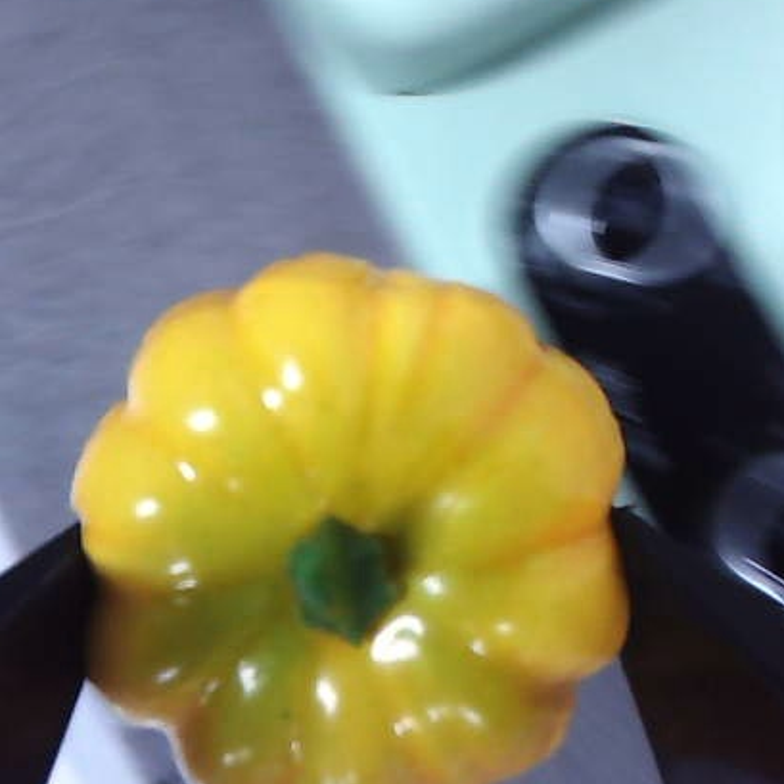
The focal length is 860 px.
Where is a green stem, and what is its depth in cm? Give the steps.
Position in the image: (340, 579)
Edges: (286, 560), (398, 597)
Size in the image = sqrt((398 - 286)^2 + (597 - 560)^2) = 118 px
Actual size ≈ 1.3 cm
Depth = focal length * actual size / size in the image = 860 * 1.3 / 118 = 9.5 cm
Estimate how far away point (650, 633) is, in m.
0.10
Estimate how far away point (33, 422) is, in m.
0.27
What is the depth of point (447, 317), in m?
0.10
